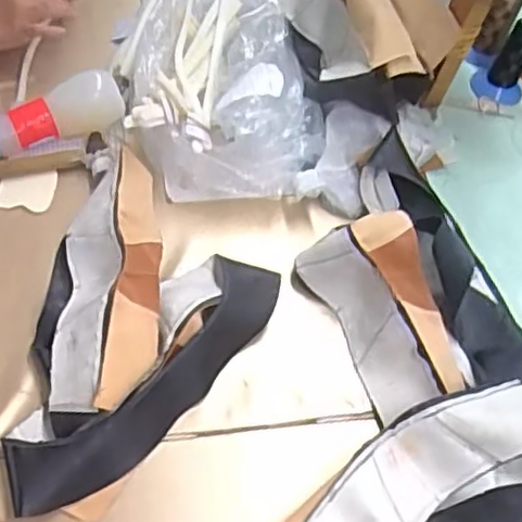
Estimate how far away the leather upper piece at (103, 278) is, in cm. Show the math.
Edge pixels: (120, 147), (110, 410)
Physical size ≈ 27.5 cm
Apparent size = √((120 - 110)² + (410 - 147)²) = 263 px
Focal length ≈ 710 px
Depth = focal length × physical size / apparent size = 710 × 27.5 / 263 = 74.2 cm
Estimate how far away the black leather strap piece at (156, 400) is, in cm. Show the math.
Edge pixels: (11, 504), (277, 272)
Physical size ≈ 34.6 cm
Apparent size = √((277 - 11)² + (504 - 272)²) = 353 px
Depth = focal length × physical size / apparent size = 710 × 34.6 / 353 = 69.6 cm
